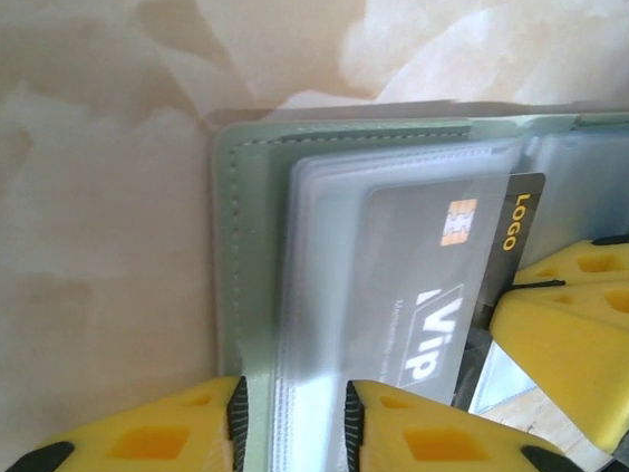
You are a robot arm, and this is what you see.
Operator: Tell me how far into the scene the dark card at 435,290 sits, measured from the camera.
(A) 51.4 cm (B) 10.8 cm (C) 23.5 cm
Robot: (B) 10.8 cm
Operator: Would you say the surface at 562,287 is behind the surface at 193,250, depth-wise, from the camera's view?
(A) Yes (B) No
Robot: (A) Yes
Operator: Out of the surface at 554,346 and the surface at 1,331, which one is the farther away?
(A) the surface at 554,346 (B) the surface at 1,331
Robot: (A) the surface at 554,346
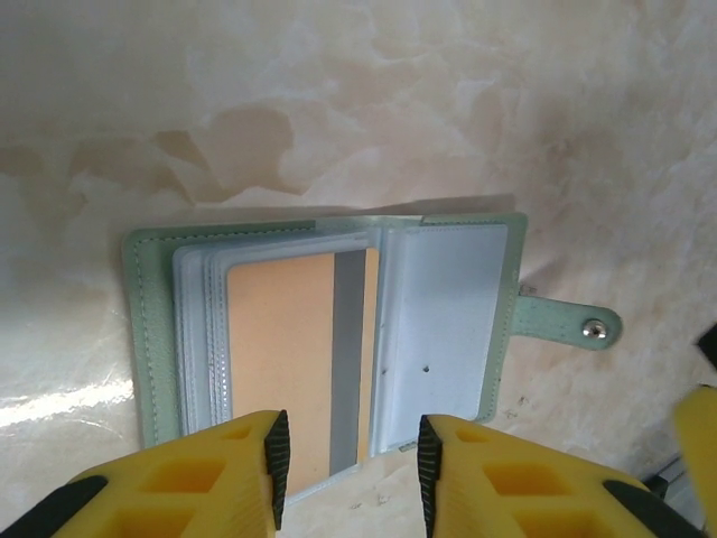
Operator: Tell me how far into the scene the metal snap at 596,327 sits, measured from the camera.
(A) 4.8 cm (B) 7.7 cm (C) 12.5 cm (D) 20.2 cm
Robot: (D) 20.2 cm
Operator: Would you say the surface at 279,437 is behind the orange card at 281,359, depth-wise, from the camera's view?
(A) No (B) Yes
Robot: (A) No
Operator: Out of the surface at 515,54 and the surface at 180,67, which one is the farther away?
(A) the surface at 515,54 (B) the surface at 180,67
Robot: (A) the surface at 515,54
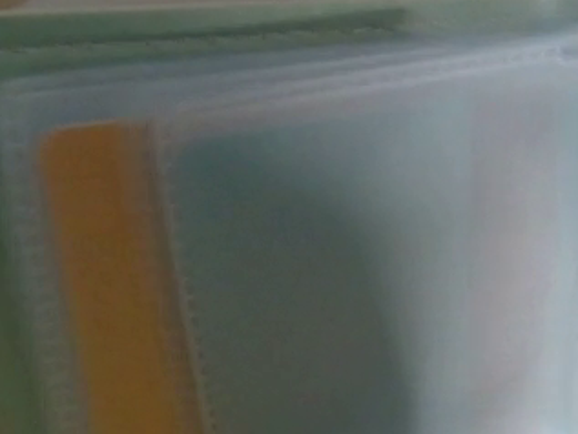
Operator: Tell me how far into the scene the orange card at 106,338 sits, measured from the camera.
(A) 4.5 cm (B) 2.5 cm (C) 8.3 cm
Robot: (C) 8.3 cm
